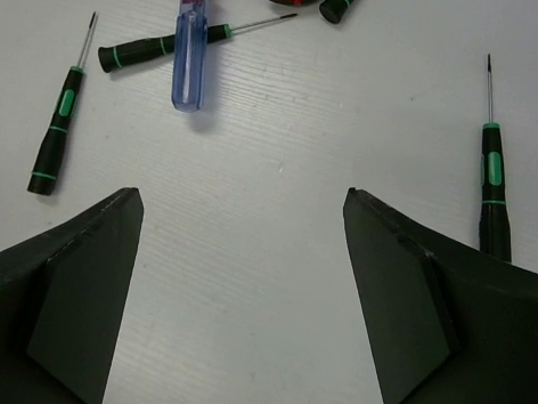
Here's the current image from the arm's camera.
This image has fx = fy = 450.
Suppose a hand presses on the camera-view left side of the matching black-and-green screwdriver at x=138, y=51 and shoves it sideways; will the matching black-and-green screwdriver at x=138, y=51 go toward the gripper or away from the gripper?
toward the gripper

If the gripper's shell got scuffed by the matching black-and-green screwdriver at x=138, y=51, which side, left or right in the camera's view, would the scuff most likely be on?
left

